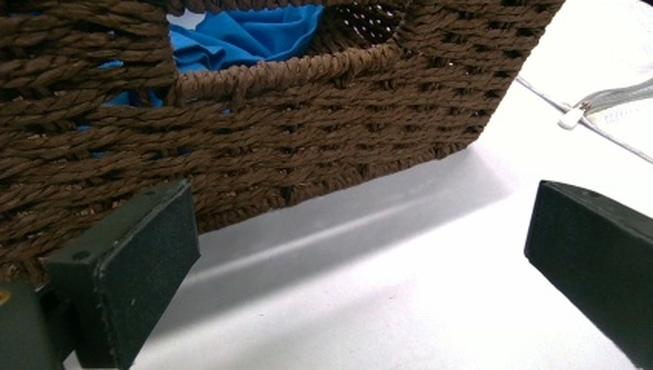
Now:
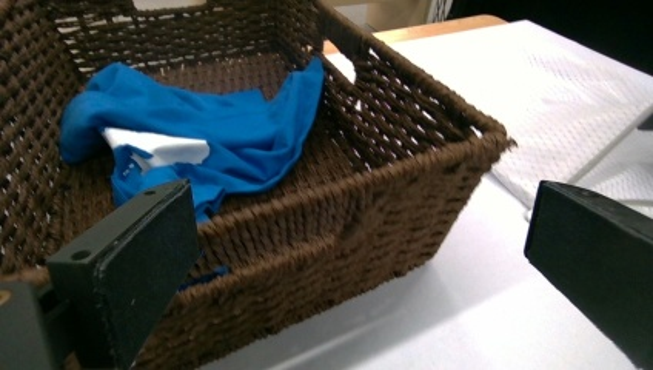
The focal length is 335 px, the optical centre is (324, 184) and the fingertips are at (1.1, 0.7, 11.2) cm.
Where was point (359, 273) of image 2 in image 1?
[401, 130]
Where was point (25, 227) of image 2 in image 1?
out of view
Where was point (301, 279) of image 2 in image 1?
[337, 108]
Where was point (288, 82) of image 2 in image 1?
out of view
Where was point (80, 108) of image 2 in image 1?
out of view
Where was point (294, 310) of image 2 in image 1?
[321, 169]
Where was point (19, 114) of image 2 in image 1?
out of view
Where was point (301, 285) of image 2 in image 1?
[335, 122]
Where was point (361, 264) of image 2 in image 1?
[406, 113]
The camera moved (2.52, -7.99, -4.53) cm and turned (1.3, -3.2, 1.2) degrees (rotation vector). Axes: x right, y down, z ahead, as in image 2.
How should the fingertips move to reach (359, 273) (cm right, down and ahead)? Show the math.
Match in image 1: (401, 130)
Lens distortion: small
With the camera's turn undone = (401, 130) rotated by (-1.3, 3.2, -1.2) degrees = (420, 135)
Parallax in y = 135 - 273 = -138 px
Pixels from centre = 135 - 184 = -49 px
Depth = (focal length * move down - pixels from centre * move ahead) / parallax = (335 * (-7.99) - (-49) * (-4.53)) / (-138) = (-2676.65 - 221.97) / (-138) = -2898.62 / (-138) = 21.0 cm
Right of the camera = (x - centre x) * depth / focal length = (359 - 324) * 21.0 / 335 = 2.2 cm
Down from the camera = (y - centre y) * depth / focal length = (273 - 184) * 21.0 / 335 = 5.6 cm
From the fingertips = (right, down, depth) - fingertips = (2.2, 5.6, 21.0) - (1.1, 0.7, 11.2) = (1.1, 4.9, 9.8) cm
Would the fingertips close on that exact spot? no
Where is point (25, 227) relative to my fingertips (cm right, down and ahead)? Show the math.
Match in image 1: out of view, so can't triangulate
Estimated depth: about 21.1 cm
Right of the camera: about -19.1 cm
Down from the camera: about 2.7 cm
From the fingertips = (right, down, depth) - fingertips = (-19.1, 2.7, 21.1) - (1.1, 0.7, 11.2) = (-20.2, 2.0, 9.9) cm
Would the fingertips close on that exact spot? no
